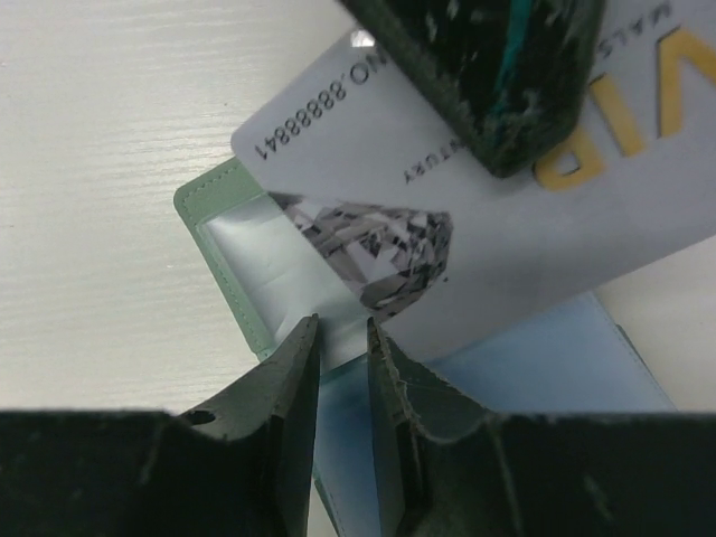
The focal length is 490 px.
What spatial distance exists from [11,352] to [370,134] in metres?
0.150

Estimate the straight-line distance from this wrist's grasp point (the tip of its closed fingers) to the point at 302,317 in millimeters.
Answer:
13

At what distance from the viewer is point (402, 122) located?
0.068 meters

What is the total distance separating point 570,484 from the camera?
32mm

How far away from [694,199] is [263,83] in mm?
126

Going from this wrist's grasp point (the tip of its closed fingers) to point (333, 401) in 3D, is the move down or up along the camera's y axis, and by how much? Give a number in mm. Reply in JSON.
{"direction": "down", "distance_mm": 24}

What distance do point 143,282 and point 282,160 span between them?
10.2 cm

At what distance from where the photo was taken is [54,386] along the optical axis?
0.154 metres

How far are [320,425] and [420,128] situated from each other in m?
0.107

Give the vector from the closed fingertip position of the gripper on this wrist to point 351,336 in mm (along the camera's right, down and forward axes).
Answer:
(3, 4, 3)

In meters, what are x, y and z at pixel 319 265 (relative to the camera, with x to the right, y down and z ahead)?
(-0.012, -0.001, 0.152)

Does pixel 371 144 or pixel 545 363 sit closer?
pixel 371 144

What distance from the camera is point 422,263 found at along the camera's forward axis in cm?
7.8

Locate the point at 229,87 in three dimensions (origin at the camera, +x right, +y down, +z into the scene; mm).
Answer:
(-41, -58, 154)

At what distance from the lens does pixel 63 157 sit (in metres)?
0.154

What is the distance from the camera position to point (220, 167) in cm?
15.3

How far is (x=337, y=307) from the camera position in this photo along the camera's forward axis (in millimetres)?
152

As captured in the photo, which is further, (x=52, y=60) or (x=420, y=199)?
(x=52, y=60)

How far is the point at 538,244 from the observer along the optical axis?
7.3 centimetres

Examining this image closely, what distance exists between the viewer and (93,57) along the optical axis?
15.4cm

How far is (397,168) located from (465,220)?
1.3 cm

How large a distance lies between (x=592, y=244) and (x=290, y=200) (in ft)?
0.150

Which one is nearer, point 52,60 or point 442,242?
point 442,242

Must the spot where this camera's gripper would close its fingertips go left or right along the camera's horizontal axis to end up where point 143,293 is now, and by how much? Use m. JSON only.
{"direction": "left", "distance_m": 0.064}

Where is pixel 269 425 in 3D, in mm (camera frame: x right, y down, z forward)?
(-13, 23, 69)
